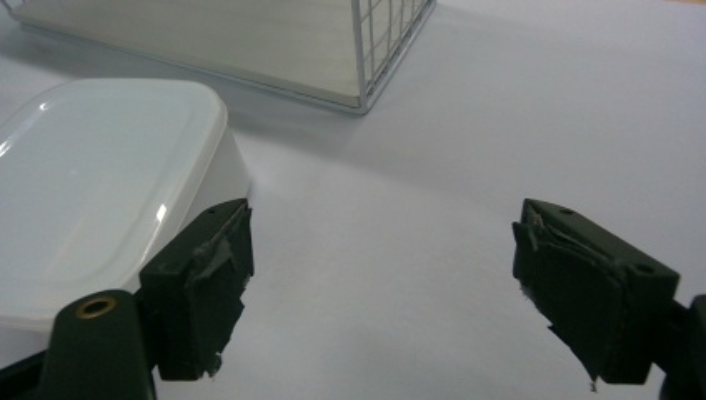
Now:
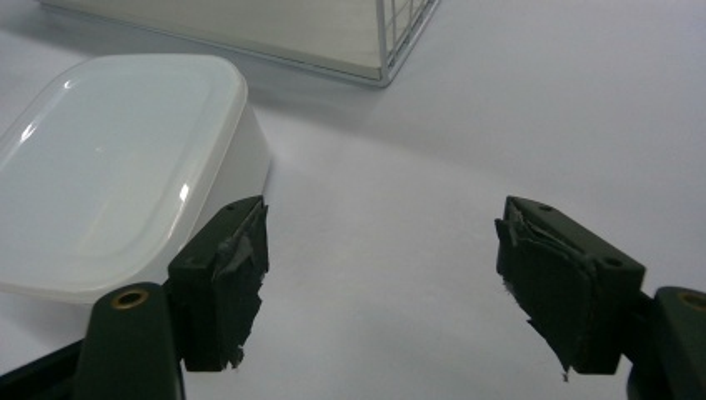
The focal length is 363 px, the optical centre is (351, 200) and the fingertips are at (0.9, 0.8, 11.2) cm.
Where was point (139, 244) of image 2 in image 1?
[111, 266]
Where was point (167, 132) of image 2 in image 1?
[145, 154]
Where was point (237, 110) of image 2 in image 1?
[217, 133]
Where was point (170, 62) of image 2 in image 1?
[151, 86]
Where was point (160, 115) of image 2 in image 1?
[139, 138]
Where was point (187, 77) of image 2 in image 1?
[167, 101]
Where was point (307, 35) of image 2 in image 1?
[288, 63]
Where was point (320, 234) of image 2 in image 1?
[298, 258]
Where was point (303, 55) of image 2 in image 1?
[284, 82]
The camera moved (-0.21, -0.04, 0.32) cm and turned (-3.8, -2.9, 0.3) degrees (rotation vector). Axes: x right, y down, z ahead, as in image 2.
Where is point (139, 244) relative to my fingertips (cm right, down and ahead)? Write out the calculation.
In image 1: (111, 266)
Lens distortion: small
Without the rotation = (111, 266) rotated by (3.8, 2.9, -0.3) degrees = (139, 241)
Parallax in y = 241 - 244 = -3 px, too small to triangulate
Estimated depth ~ 13.9 cm
Right of the camera = (x - centre x) * depth / focal length = (139 - 351) * 13.9 / 363 = -8.1 cm
Down from the camera = (y - centre y) * depth / focal length = (244 - 200) * 13.9 / 363 = 1.7 cm
Offset = (right, down, depth) - fingertips = (-8.1, 1.7, 13.9) - (0.9, 0.8, 11.2) = (-9.0, 0.9, 2.7) cm
If I closed now, would that point be between the fingertips? no
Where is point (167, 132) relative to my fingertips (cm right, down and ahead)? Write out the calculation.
In image 1: (145, 154)
Lens distortion: small
Without the rotation = (145, 154) rotated by (3.8, 2.9, -0.3) degrees = (166, 132)
Parallax in x = 166 - 167 = -1 px, too small to triangulate
Estimated depth ~ 16.3 cm
Right of the camera = (x - centre x) * depth / focal length = (167 - 351) * 16.3 / 363 = -8.3 cm
Down from the camera = (y - centre y) * depth / focal length = (132 - 200) * 16.3 / 363 = -3.1 cm
Offset = (right, down, depth) - fingertips = (-8.3, -3.1, 16.3) - (0.9, 0.8, 11.2) = (-9.2, -3.9, 5.1) cm
If I closed now, would that point be between the fingertips? no
